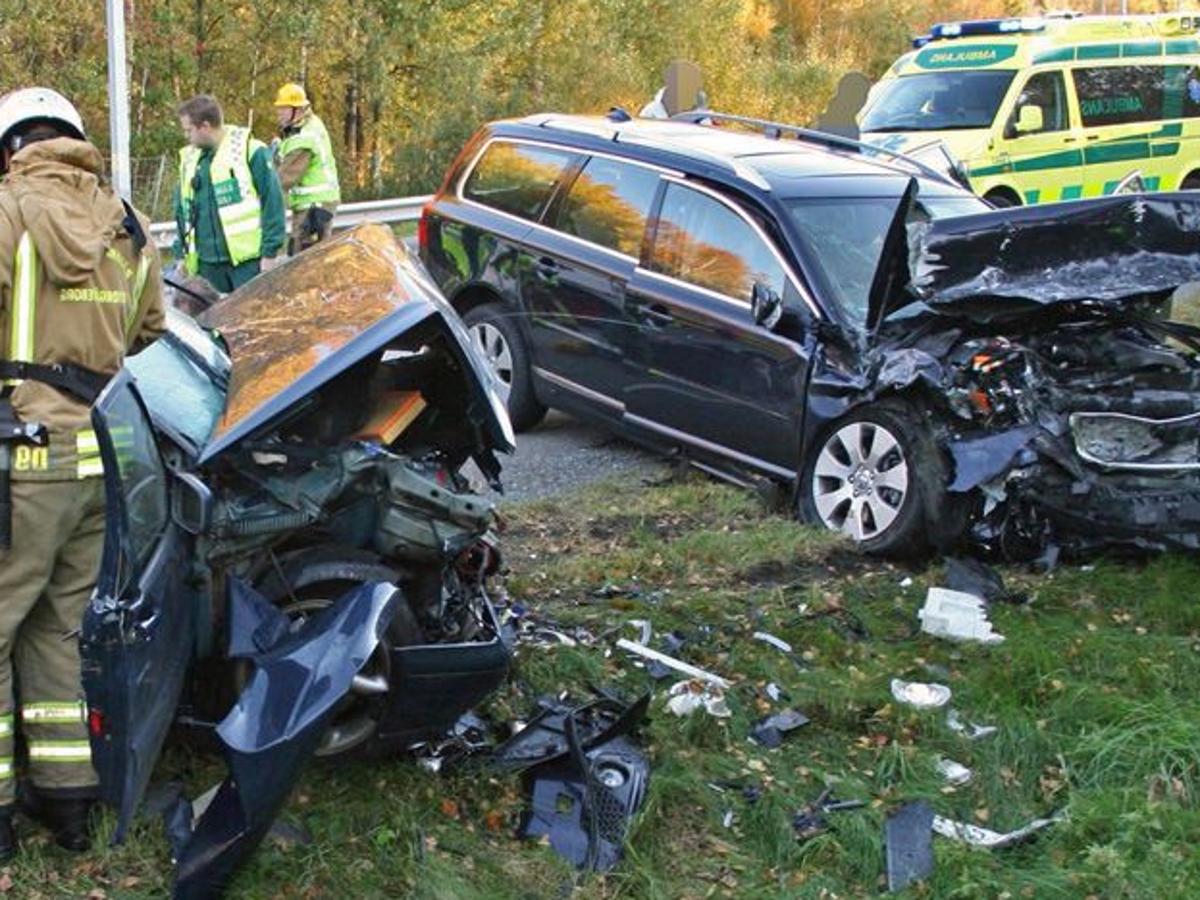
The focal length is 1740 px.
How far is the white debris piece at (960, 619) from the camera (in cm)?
628.5
